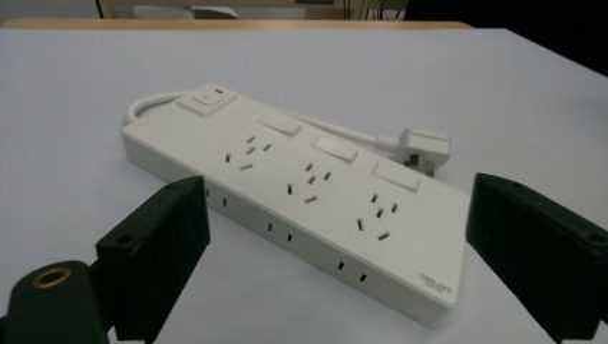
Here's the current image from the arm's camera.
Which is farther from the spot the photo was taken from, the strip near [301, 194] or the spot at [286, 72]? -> spot at [286, 72]
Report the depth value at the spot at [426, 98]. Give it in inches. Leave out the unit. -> 13.6
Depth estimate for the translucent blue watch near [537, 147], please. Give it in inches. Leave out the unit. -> no translucent blue watch visible
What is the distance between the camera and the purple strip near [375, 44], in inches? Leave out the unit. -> not in frame
